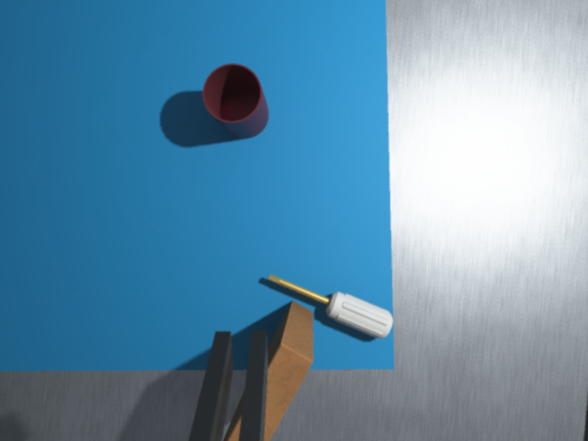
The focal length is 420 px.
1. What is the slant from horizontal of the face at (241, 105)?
0°
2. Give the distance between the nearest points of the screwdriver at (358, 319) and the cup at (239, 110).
12.5 centimeters
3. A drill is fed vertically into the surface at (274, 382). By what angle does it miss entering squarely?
0°
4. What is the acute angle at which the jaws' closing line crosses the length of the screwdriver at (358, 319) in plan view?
23°
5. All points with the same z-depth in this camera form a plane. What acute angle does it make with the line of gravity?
87°
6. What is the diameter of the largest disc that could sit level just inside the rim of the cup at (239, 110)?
4.4 centimeters
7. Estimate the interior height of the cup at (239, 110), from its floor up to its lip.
5.6 centimeters
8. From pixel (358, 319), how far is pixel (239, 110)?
21.3 centimeters
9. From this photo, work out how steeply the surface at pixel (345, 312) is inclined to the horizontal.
7°
